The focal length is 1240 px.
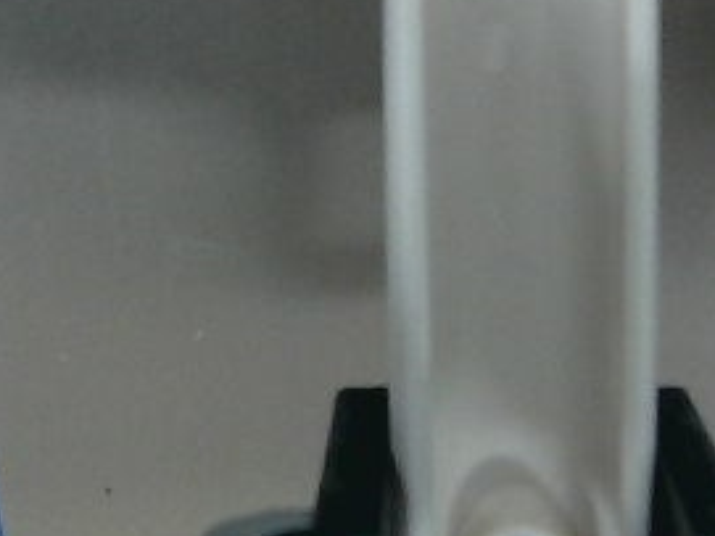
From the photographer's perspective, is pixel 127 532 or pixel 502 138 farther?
pixel 127 532

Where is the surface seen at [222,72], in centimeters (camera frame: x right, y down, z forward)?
(-2.4, -3.5, 22.1)

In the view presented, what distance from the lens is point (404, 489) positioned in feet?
0.472

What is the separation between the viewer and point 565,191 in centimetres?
14.9

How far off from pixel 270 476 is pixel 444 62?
0.441 ft

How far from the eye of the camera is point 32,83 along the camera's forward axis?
22.4cm

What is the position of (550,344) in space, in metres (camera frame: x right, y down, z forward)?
(0.024, 0.009, 0.153)

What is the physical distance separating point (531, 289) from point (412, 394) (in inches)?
0.84

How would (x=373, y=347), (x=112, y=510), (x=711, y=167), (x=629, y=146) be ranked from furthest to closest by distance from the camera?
(x=112, y=510)
(x=373, y=347)
(x=711, y=167)
(x=629, y=146)

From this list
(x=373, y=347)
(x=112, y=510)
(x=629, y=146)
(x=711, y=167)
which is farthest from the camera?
(x=112, y=510)

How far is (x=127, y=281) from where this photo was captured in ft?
0.791

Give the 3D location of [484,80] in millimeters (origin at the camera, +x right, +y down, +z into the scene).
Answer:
(15, -23, 148)

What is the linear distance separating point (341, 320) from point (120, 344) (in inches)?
1.73

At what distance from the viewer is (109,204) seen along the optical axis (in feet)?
0.768

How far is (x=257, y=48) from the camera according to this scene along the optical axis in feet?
0.717

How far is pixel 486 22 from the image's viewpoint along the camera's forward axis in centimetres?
14.7

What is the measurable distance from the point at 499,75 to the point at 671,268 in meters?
0.098

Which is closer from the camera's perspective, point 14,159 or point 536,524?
point 536,524

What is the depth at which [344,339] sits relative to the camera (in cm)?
24.4

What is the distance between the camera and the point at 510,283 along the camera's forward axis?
15.2 cm

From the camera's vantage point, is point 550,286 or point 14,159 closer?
point 550,286

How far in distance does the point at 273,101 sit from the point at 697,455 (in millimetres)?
115

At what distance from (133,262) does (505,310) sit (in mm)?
106
